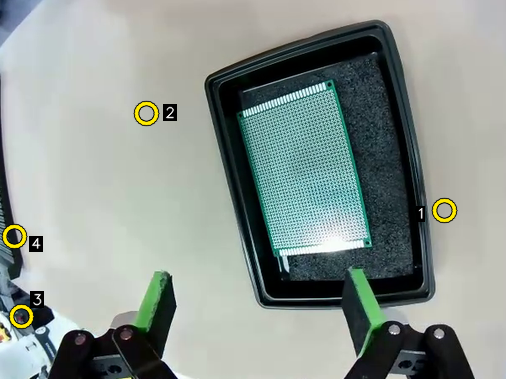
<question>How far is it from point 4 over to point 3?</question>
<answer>1581 millimetres.</answer>
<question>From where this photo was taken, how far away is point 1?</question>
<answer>189 millimetres.</answer>
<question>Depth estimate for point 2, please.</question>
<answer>289 millimetres.</answer>
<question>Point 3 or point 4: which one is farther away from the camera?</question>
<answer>Point 3.</answer>
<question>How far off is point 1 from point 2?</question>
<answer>281 millimetres.</answer>
